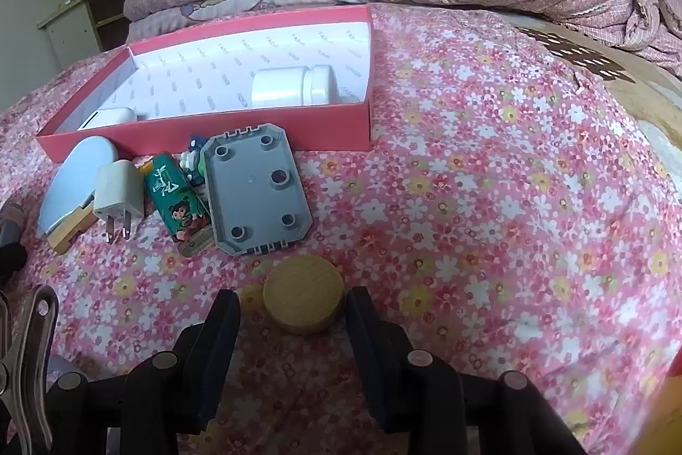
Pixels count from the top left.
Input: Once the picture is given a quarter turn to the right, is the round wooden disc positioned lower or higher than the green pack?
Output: lower
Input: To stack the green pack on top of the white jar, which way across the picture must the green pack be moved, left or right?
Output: right
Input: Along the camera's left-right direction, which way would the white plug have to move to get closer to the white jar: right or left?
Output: right
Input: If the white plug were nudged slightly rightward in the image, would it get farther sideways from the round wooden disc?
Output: no
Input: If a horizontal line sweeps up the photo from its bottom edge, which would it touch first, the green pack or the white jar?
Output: the green pack
